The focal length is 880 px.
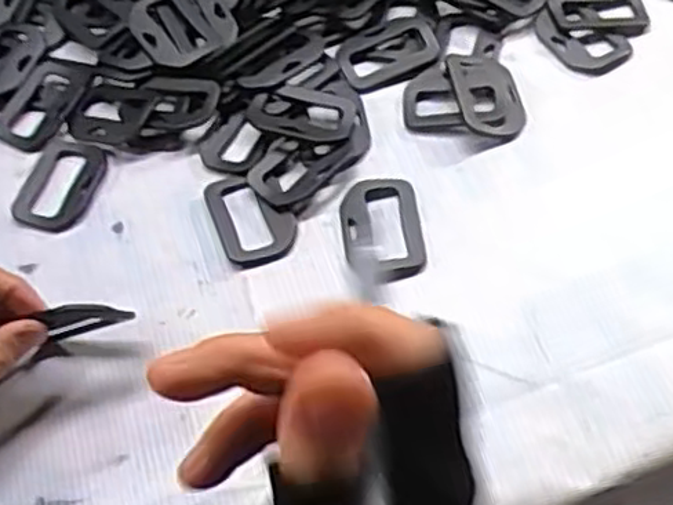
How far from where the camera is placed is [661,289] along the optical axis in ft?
1.472

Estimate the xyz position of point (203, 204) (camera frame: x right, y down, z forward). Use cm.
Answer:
(-7.5, -2.7, 50.0)

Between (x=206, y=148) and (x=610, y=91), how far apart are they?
24.3 cm

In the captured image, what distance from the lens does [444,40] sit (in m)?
0.550

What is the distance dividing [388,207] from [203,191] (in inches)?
4.14

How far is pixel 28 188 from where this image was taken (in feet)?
1.707

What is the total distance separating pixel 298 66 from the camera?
525 mm

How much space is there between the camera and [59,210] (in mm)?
504

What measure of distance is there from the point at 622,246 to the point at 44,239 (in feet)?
1.037

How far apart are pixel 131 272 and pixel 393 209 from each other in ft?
0.486

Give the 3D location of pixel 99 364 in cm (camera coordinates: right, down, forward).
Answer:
(-12.0, 5.7, 45.2)

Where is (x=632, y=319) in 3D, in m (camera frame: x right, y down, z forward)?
(0.148, 0.033, 0.438)

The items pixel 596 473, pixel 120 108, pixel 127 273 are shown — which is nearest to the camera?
pixel 596 473

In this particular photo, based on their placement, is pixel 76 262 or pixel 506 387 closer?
pixel 506 387

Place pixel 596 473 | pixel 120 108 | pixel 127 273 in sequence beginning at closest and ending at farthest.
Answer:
pixel 596 473 → pixel 127 273 → pixel 120 108

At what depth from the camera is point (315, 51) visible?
53.9 centimetres

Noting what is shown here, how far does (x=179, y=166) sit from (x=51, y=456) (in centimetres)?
17.9

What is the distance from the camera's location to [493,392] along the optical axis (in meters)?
0.418

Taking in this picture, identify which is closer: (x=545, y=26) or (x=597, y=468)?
(x=597, y=468)

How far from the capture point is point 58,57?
1.868ft

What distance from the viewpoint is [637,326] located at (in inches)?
17.14

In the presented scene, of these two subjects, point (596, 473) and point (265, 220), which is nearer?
point (596, 473)

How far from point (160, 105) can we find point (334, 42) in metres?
0.114
